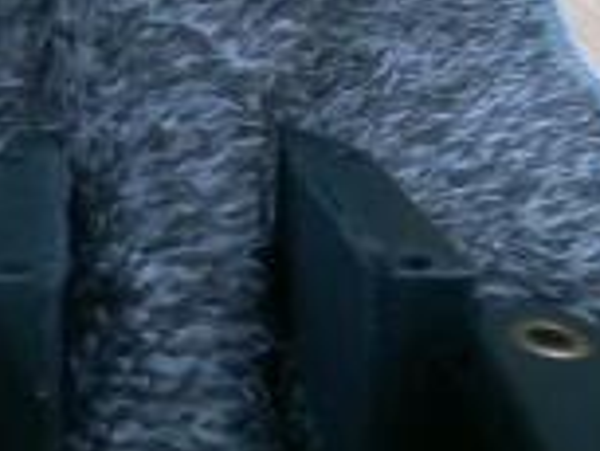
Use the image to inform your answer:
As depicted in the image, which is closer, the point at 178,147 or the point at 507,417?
the point at 507,417

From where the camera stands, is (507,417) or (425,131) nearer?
(507,417)

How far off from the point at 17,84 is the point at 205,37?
2.3cm

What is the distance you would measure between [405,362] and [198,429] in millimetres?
22

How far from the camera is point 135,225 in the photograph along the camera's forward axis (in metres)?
0.088

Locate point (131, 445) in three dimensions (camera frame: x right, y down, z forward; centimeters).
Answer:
(-1.6, 2.1, 8.3)

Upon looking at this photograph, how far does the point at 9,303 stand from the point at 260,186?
34mm

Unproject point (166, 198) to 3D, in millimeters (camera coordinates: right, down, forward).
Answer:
(-14, -3, 89)

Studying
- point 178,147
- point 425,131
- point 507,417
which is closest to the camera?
point 507,417

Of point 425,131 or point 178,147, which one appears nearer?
point 178,147

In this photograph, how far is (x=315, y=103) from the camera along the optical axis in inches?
4.05

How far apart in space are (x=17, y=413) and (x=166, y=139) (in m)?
0.035

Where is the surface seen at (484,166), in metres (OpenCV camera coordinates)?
(0.023, -0.008, 0.116)

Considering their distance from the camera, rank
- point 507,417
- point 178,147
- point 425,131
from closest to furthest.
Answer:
point 507,417
point 178,147
point 425,131

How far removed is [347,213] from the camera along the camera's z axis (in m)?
0.082

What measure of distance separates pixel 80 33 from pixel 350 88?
0.034 m

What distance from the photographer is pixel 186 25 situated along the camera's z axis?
0.309 ft

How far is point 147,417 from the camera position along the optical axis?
84 millimetres

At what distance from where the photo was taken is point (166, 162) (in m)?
0.090

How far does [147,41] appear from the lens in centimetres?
9.3

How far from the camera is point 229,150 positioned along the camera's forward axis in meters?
0.092

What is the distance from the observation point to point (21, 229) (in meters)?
0.075
